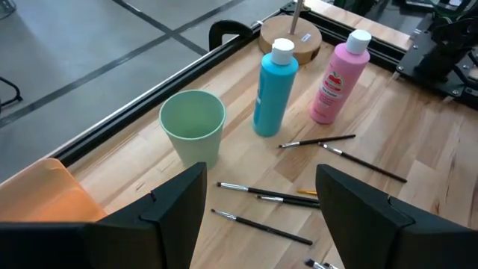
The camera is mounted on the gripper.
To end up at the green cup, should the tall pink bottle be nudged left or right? left
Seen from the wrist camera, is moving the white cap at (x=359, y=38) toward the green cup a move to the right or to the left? left
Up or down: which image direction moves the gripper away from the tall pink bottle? down
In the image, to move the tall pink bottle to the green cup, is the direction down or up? down
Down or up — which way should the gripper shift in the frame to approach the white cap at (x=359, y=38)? up
